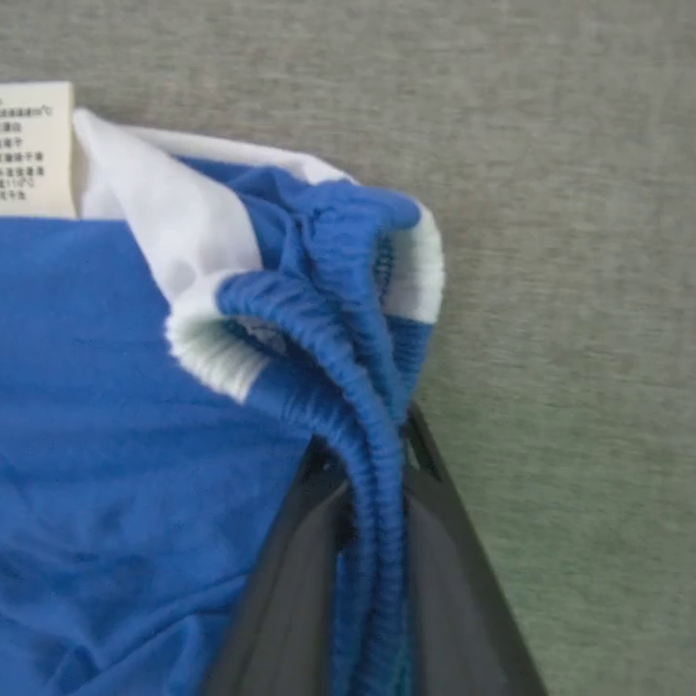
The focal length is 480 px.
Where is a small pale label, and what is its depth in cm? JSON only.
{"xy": [11, 127], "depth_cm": 9.7}
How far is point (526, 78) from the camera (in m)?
0.10
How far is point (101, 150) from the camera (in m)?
0.09
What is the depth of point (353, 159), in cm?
10.2
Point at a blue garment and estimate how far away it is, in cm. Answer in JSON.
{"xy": [19, 491], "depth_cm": 10.6}
